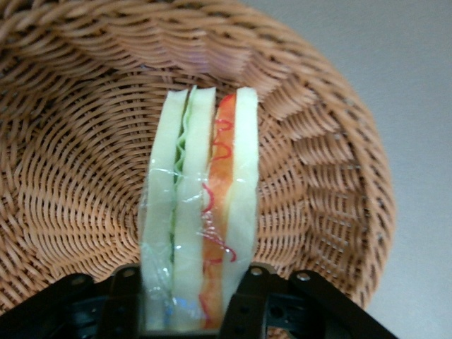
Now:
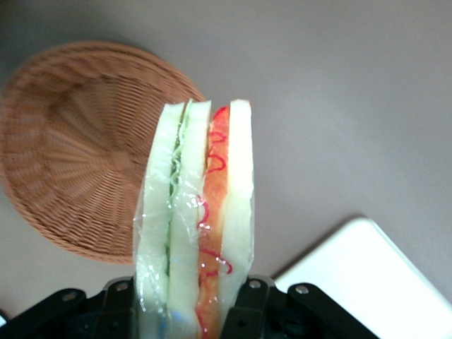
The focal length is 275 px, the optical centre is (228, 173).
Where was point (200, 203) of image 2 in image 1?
moved
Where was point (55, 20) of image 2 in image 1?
out of view
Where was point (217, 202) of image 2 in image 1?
moved
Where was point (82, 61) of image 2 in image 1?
[149, 31]
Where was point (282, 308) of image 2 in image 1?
on the gripper
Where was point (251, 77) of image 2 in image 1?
[435, 134]
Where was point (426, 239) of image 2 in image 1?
out of view
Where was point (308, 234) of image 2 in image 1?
out of view
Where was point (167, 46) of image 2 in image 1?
[310, 42]
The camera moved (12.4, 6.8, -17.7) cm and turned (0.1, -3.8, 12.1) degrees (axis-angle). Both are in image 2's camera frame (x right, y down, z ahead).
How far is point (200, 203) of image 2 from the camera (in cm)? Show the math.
In image 1: it moved, so can't triangulate
Depth by eye ≈ 10.8 cm
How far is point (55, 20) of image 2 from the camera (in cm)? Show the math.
In image 1: out of view, so can't triangulate
Depth by eye ≈ 33.6 cm
